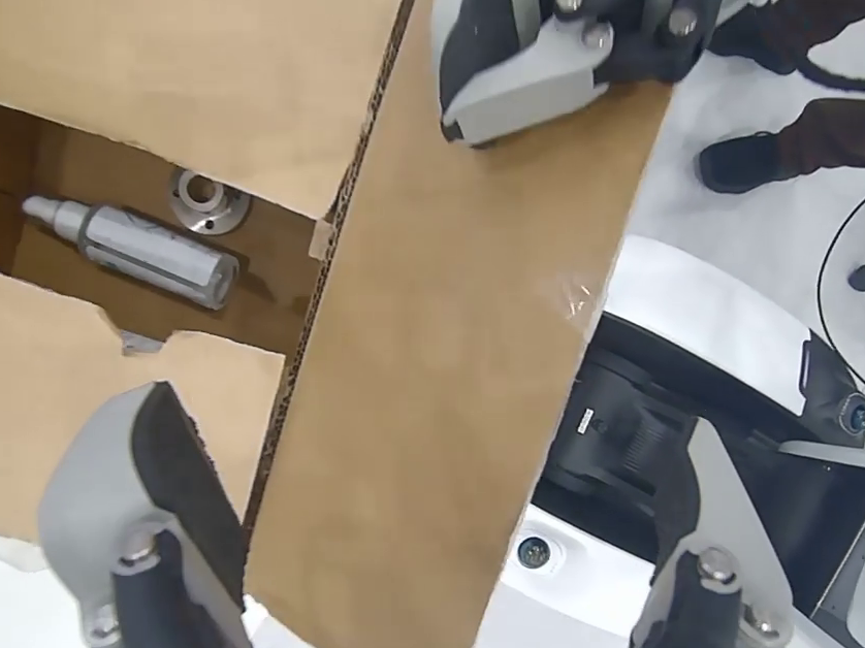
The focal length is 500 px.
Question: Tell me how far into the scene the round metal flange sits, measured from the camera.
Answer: ~34.1 cm

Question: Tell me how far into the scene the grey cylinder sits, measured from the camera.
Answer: ~30.1 cm

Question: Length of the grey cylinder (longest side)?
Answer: ~14.5 cm

